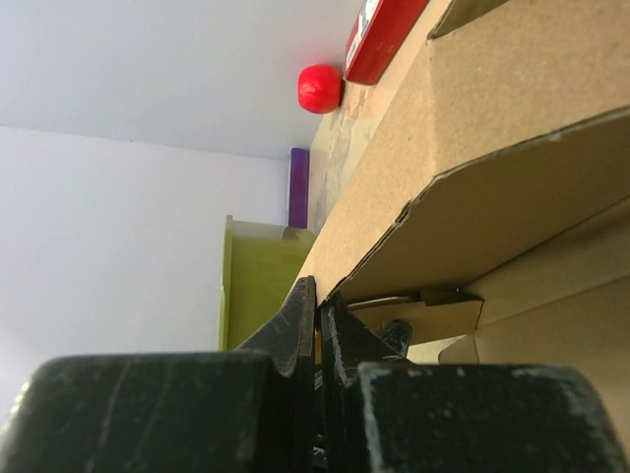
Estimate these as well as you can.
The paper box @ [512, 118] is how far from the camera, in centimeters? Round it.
8 cm.
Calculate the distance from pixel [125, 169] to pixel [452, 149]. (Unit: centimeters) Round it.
87 cm.
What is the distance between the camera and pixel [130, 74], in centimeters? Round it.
65 cm.
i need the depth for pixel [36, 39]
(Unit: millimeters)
578 mm.
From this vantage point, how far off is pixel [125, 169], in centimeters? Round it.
82 cm.
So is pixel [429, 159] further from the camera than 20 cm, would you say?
No.
